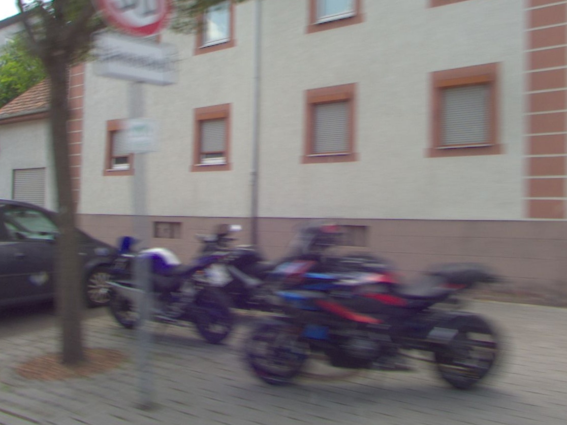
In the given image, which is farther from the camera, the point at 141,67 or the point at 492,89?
the point at 492,89

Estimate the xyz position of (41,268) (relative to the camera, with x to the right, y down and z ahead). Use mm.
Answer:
(-3262, 725, 6787)

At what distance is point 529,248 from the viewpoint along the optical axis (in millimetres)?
7825

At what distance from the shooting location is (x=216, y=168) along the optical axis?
1142cm

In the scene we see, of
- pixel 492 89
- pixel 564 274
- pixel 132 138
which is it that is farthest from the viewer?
pixel 132 138

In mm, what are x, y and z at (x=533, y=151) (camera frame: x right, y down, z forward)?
(3934, -929, 7805)

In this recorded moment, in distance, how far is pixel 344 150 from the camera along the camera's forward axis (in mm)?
9726

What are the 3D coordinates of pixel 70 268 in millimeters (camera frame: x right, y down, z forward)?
(-2037, 511, 4800)

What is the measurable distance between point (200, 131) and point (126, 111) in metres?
2.78

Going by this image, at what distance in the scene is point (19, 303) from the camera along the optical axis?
6553 mm

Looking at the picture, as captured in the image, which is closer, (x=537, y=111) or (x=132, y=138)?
(x=537, y=111)

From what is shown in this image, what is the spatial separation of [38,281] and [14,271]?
35 centimetres

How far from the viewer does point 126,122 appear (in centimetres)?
1322

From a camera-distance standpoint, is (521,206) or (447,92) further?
(447,92)

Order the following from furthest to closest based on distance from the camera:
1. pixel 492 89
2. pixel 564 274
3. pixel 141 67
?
pixel 492 89 > pixel 564 274 > pixel 141 67

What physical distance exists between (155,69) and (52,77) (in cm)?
156

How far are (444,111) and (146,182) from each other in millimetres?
7539

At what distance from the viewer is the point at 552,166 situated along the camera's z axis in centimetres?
765

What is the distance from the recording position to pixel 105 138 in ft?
44.9

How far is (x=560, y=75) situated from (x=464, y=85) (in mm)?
1426

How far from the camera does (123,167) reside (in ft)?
44.1

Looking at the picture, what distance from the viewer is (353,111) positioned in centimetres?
955

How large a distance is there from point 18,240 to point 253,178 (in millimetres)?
5161
